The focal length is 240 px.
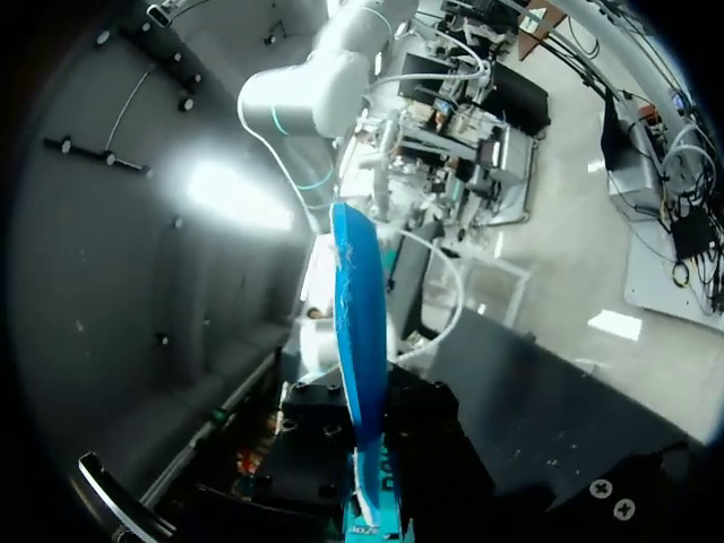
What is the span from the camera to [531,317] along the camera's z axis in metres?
1.18

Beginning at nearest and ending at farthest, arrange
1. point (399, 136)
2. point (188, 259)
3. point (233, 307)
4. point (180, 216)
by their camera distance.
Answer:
point (399, 136), point (180, 216), point (188, 259), point (233, 307)

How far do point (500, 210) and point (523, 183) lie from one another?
0.34 metres

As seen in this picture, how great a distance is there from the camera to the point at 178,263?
2291 millimetres

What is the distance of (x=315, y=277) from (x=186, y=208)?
3747 millimetres

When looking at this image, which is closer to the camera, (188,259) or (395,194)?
(188,259)

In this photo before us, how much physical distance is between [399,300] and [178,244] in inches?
104.12

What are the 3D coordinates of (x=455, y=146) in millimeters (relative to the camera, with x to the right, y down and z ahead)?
(727, -1110, 1706)

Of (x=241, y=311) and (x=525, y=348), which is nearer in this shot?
(x=525, y=348)

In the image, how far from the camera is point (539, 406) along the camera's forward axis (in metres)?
0.24

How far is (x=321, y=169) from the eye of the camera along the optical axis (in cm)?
44.6

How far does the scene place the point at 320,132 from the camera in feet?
0.91

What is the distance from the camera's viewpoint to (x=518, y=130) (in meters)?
1.36

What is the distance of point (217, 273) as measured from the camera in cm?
317.8

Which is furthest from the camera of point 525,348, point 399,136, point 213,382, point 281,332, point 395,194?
point 281,332

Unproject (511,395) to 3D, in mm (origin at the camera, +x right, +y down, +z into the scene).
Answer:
(236, 193, 309)

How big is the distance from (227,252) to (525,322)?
3848mm

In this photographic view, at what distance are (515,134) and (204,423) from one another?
5.11 m

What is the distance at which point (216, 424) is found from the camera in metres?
2.67

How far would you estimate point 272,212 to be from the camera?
283.6 cm

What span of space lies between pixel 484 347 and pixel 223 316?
426.2 cm

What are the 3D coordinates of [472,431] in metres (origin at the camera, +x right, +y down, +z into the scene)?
(0.202, 0.300, 0.367)

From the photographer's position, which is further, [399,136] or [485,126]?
[485,126]
